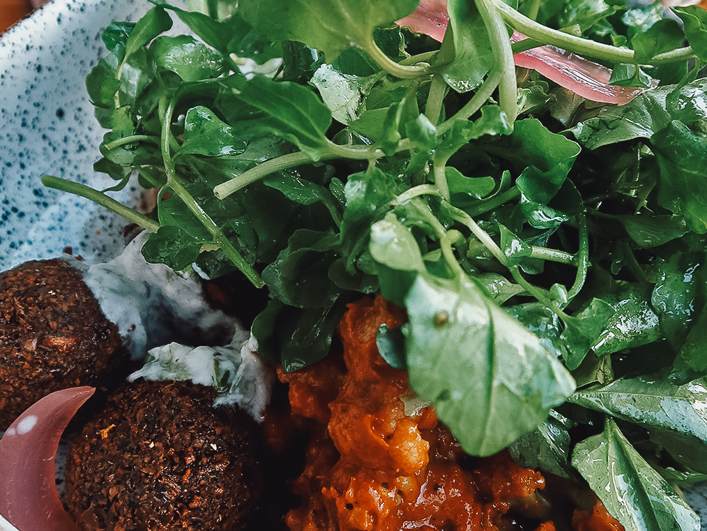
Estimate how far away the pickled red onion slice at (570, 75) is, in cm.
27.1
